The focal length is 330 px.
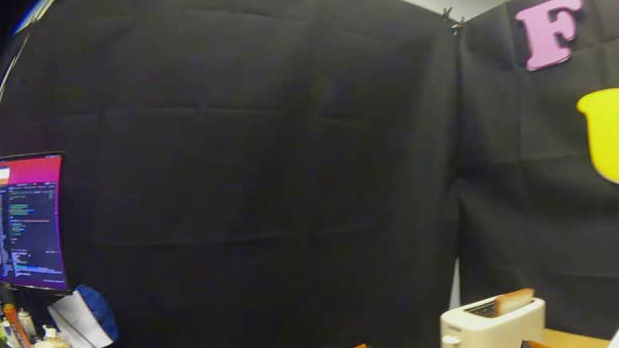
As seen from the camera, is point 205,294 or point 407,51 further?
point 407,51

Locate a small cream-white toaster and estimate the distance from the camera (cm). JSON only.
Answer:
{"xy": [491, 338], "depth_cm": 37.3}

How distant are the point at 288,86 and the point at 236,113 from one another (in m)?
0.16

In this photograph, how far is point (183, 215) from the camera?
737mm

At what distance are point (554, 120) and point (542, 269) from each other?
0.46 metres

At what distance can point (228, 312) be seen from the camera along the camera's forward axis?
2.341 ft

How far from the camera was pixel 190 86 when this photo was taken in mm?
790

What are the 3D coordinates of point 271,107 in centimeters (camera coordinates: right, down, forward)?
(-10.7, -19.1, 83.1)

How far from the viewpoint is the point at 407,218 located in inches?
33.52

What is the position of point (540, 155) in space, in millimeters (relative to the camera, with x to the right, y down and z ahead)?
(577, -72, 690)

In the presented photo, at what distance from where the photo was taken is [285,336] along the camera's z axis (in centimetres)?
72.4

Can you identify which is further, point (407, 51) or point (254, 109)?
point (407, 51)

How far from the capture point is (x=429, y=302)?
0.81 meters

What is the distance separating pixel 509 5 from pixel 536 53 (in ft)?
1.02

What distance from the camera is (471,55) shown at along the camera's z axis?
0.98m

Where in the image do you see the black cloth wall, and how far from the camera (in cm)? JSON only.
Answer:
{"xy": [245, 164], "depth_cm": 79.1}

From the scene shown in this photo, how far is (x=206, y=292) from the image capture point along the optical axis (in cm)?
71.4

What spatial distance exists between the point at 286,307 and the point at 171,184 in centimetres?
43.2

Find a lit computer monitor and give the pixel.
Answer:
[19,221]
